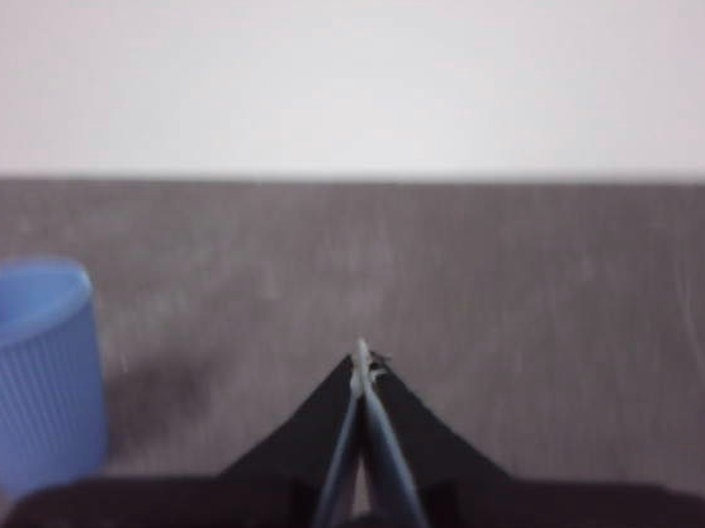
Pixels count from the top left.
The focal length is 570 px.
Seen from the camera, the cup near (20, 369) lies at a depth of 254 mm.
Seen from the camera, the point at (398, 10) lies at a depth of 658 mm.
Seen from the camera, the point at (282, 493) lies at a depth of 56 mm.
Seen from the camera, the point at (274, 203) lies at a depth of 686 mm.
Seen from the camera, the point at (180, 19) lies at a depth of 703 mm.
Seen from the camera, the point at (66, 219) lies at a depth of 671 mm.
